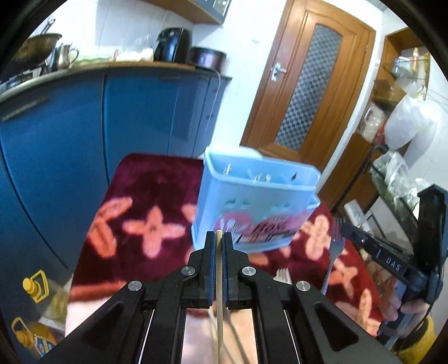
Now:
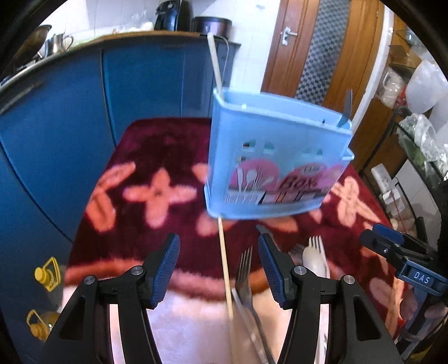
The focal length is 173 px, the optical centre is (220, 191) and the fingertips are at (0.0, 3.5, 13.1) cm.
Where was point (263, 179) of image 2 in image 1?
[240, 226]
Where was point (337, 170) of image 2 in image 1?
[303, 215]
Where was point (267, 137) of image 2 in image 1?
[245, 197]
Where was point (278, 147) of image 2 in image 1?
[253, 203]
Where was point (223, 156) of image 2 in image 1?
[210, 209]
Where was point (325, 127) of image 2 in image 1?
[290, 189]
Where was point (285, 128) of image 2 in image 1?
[258, 191]
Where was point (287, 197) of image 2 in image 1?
[260, 238]
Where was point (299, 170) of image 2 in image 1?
[269, 219]
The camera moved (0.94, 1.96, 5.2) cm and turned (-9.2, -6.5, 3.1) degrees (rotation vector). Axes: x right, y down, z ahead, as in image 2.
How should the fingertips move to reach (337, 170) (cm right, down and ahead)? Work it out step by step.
Same point in image 1: (303, 215)
Lens distortion: too large to triangulate
Depth: about 18.8 cm
Right of the camera: about 15.3 cm
Down from the camera: about -2.7 cm
From the fingertips = (right, down, depth) - fingertips = (15.3, -2.7, 18.8) - (0.0, 3.5, 13.1) = (15.3, -6.2, 5.7) cm
Between the fingers? no
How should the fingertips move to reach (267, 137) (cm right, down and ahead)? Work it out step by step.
Same point in image 1: (245, 197)
Lens distortion: too large to triangulate
Depth: about 13.7 cm
Right of the camera: about 4.0 cm
Down from the camera: about -4.6 cm
From the fingertips = (right, down, depth) - fingertips = (4.0, -4.6, 13.7) - (0.0, 3.5, 13.1) = (4.0, -8.1, 0.6) cm
Between the fingers? no
